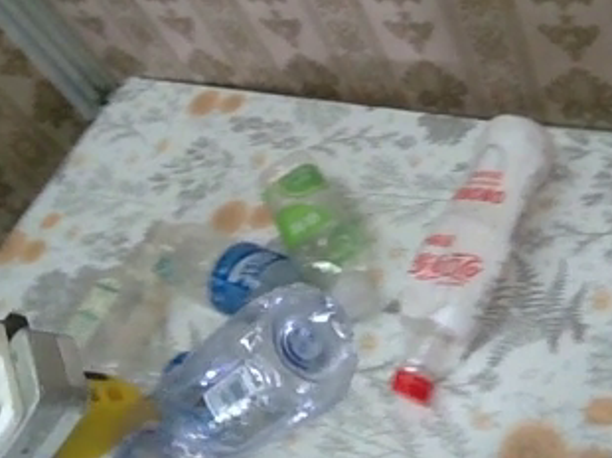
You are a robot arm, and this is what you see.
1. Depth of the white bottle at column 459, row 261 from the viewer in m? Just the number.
0.566
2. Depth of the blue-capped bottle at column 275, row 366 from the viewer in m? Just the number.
0.352
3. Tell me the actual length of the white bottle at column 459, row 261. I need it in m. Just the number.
0.232
